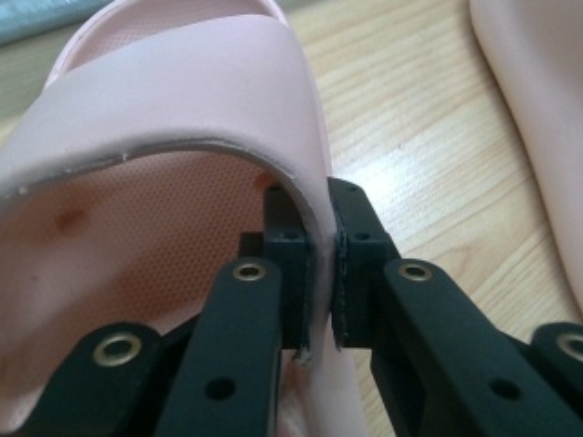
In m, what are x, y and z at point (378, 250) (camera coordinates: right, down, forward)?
(0.018, 0.007, 0.083)

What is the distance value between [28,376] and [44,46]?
15.8 cm

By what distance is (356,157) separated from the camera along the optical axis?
17.9 centimetres

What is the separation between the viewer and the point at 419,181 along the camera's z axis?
0.579 feet

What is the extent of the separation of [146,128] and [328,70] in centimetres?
14.6

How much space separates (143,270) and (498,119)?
18.2cm

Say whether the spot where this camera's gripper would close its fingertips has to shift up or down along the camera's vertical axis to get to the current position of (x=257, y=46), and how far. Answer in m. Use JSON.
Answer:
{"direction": "up", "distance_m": 0.049}

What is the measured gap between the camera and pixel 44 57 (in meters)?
0.18

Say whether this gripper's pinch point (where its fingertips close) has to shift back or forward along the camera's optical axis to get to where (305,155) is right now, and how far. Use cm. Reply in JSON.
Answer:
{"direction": "back", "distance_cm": 1.8}

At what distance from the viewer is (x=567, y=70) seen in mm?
169

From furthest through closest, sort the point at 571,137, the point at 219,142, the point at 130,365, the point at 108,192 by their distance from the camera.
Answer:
the point at 571,137, the point at 108,192, the point at 219,142, the point at 130,365

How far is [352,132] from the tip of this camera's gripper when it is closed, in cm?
8.9

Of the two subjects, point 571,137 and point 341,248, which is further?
point 571,137

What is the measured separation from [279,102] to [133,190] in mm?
73

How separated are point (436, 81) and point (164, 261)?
0.541 feet

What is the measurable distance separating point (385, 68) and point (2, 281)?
7.51 inches

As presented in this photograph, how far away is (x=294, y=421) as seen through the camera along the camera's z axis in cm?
9.9

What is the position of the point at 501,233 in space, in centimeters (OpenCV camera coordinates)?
(8.9, 0.7, 16.9)

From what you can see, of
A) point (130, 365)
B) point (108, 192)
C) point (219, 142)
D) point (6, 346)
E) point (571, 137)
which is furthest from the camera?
point (571, 137)

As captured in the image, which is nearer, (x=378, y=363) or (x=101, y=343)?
(x=101, y=343)

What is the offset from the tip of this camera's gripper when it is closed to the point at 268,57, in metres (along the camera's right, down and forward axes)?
(-0.010, -0.044, 0.012)

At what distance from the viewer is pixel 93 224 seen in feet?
0.45

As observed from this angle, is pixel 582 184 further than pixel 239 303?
Yes

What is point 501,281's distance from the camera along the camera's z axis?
15.8 cm

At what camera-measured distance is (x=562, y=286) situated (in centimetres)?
16.0

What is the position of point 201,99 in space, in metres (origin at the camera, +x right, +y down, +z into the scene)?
(-0.020, -0.027, 0.088)

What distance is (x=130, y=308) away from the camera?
129 millimetres
